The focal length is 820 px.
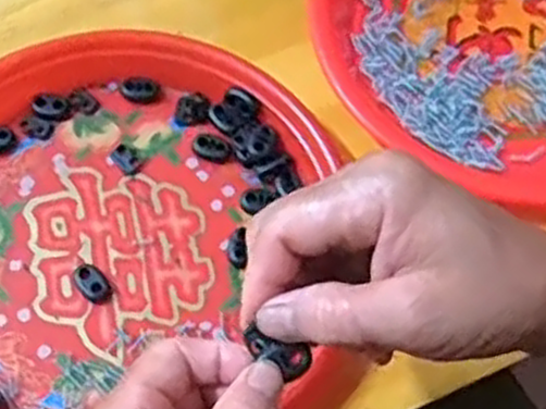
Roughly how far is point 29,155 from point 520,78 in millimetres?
280

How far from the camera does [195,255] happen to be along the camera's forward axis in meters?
0.429

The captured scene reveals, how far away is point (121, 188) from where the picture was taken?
0.443 meters

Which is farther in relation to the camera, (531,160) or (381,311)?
(531,160)

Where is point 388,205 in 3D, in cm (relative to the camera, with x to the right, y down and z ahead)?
(3.6, 0.1, 27.2)

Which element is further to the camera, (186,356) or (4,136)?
(4,136)

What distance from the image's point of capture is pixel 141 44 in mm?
458

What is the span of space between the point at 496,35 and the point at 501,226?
26.2 cm

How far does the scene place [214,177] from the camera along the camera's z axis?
0.453 metres

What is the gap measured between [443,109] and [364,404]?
0.174 metres

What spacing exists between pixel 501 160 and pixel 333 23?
0.399 feet

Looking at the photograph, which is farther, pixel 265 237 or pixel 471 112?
pixel 471 112

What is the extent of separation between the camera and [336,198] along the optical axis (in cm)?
28.0

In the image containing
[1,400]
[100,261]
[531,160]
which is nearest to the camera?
[1,400]

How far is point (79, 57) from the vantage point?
1.498ft

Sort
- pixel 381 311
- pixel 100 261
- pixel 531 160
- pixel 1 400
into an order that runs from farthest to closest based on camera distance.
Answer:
pixel 531 160 > pixel 100 261 > pixel 1 400 > pixel 381 311

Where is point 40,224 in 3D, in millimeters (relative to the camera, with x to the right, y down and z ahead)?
(-124, 10, 428)

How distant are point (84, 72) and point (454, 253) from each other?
0.268 m

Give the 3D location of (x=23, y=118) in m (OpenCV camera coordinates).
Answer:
(-0.139, -0.048, 0.452)

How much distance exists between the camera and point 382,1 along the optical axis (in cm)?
52.1

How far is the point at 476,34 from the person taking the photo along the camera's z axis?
51.5 cm

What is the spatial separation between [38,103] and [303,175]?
0.501ft

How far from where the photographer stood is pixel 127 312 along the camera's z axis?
41.0 centimetres
